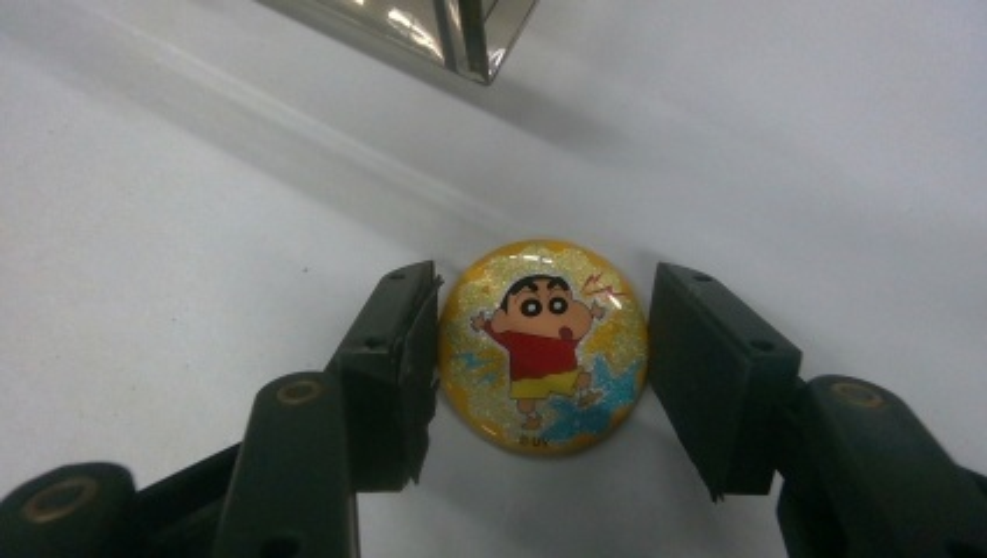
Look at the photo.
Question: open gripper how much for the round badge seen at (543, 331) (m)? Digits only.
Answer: 0.037

